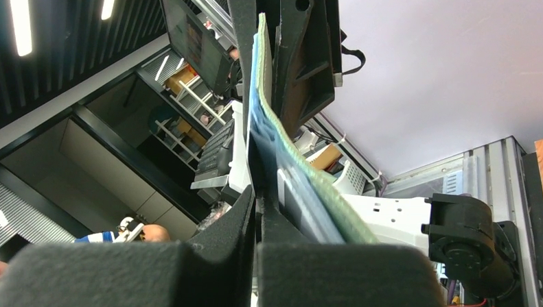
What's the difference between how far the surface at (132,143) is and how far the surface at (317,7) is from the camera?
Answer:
164.1in.
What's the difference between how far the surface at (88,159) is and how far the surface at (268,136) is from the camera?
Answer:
151.5in.
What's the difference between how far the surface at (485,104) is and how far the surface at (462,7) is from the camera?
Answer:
3.1in.
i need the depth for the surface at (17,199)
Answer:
124.2in.
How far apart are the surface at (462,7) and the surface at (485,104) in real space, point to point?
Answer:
7.5in.
